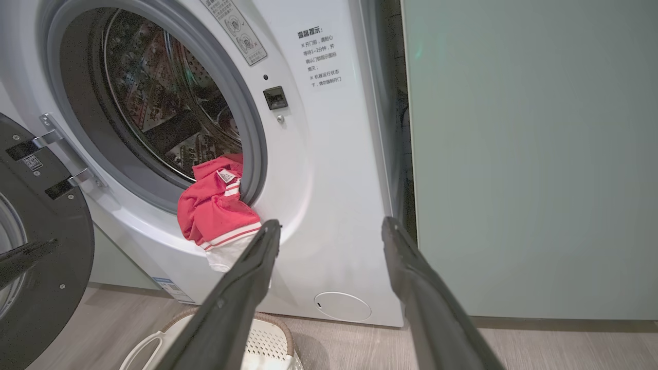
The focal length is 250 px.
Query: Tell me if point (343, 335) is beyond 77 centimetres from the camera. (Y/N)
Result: N
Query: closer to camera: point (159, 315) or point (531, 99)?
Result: point (531, 99)
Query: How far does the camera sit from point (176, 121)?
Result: about 59.8 centimetres
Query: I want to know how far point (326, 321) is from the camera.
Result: about 55.2 centimetres
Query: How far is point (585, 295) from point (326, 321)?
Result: about 45.1 centimetres
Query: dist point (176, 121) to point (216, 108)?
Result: about 9.8 centimetres
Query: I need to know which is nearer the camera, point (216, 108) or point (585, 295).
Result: point (585, 295)
